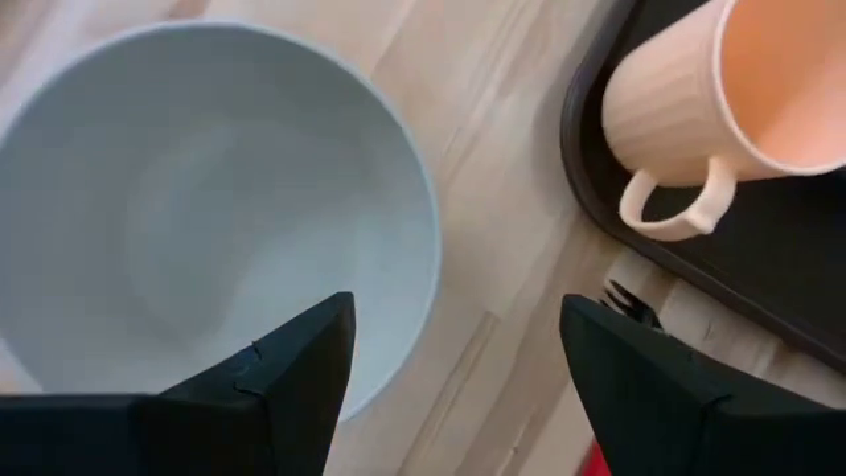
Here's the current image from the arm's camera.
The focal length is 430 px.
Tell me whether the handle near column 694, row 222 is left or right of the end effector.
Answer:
Going by the photo, right.
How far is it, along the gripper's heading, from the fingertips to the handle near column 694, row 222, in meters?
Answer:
About 0.076 meters.
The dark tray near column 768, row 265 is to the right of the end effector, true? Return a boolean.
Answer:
True
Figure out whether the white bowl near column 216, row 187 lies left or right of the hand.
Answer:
My answer: left.
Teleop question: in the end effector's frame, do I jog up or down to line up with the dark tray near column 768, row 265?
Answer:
Shift down.
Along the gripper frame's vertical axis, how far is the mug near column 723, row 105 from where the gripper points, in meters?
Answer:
Move the gripper 0.049 meters up.
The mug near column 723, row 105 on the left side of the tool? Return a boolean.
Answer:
False
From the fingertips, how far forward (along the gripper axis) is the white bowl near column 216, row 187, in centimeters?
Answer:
I'd say 12.5 centimeters.
